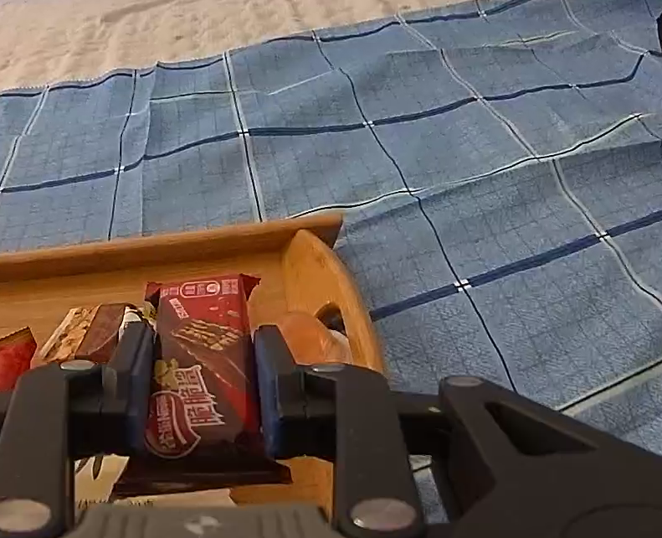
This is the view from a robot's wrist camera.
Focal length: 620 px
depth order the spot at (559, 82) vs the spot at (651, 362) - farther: The spot at (559, 82)
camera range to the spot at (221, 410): 12.4 cm
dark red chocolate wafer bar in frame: Yes
